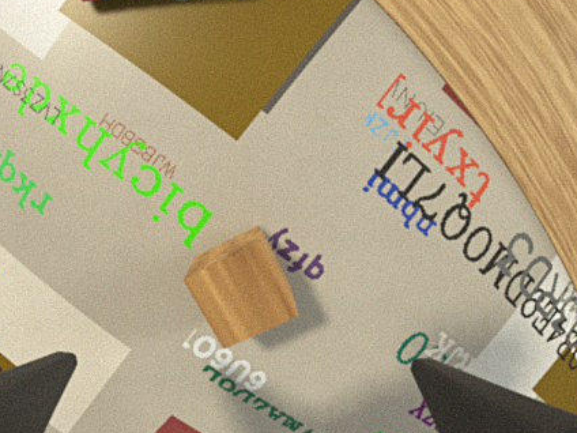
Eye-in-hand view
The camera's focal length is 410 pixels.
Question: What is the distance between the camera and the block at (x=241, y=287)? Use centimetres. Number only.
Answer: 13.7

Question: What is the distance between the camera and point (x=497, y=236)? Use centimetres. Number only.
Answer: 17.4

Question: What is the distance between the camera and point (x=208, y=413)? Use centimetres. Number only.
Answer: 17.7

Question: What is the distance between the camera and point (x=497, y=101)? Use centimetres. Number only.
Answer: 16.2

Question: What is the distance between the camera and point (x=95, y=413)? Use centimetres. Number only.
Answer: 17.2

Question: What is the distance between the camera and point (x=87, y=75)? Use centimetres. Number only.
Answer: 14.6

